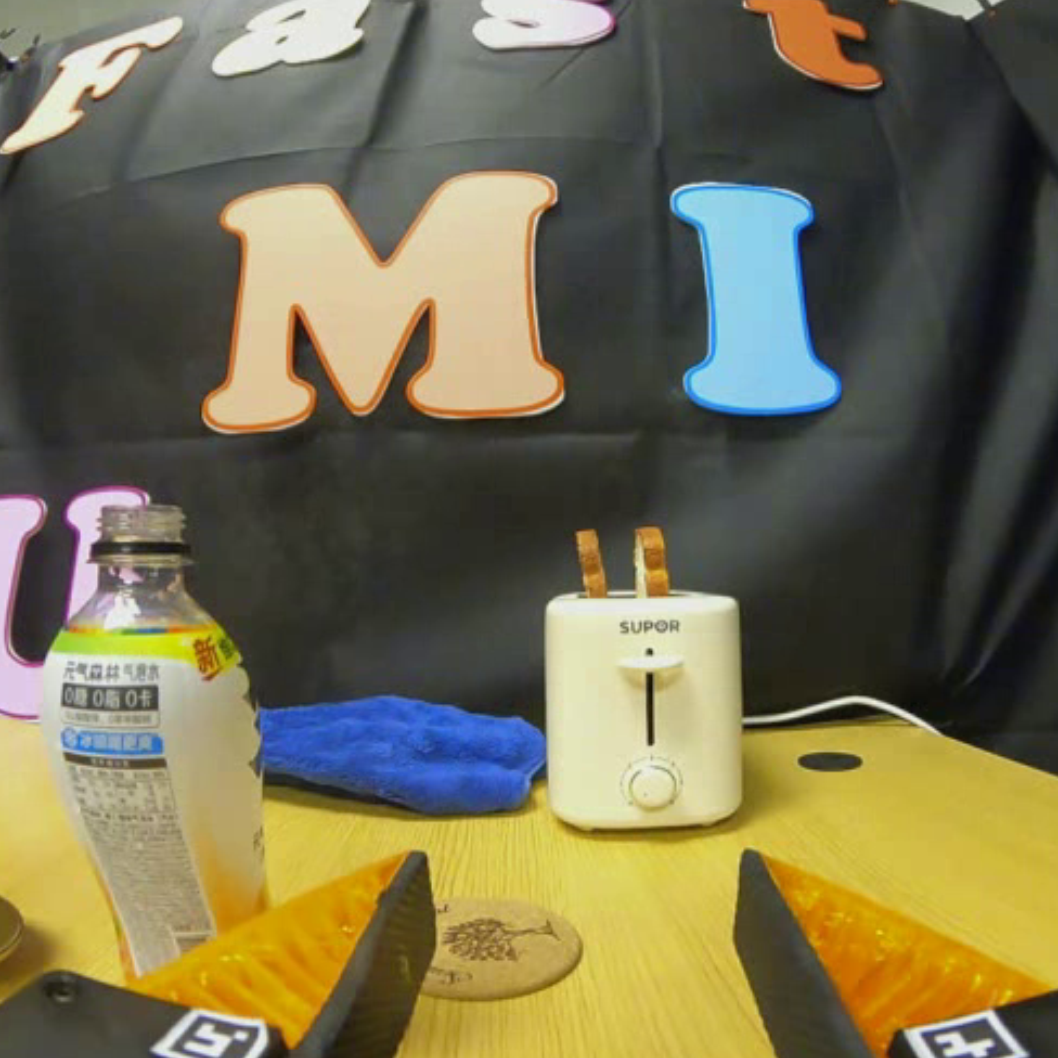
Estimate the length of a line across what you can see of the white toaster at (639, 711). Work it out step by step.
True span ~ 14.4 cm
Edge pixels: (547, 711), (740, 711)
Span in pixels = 740 - 547 = 193 px
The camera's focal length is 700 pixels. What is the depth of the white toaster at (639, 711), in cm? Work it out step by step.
Distance from the camera = focal length * true span / span in pixels = 700 * 14.4 / 193 = 52.2 cm
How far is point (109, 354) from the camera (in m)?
0.72
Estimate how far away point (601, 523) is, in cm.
80.9
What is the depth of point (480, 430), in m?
0.80
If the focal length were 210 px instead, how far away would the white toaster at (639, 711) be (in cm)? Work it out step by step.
Distance from the camera = focal length * true span / span in pixels = 210 * 14.4 / 193 = 15.7 cm
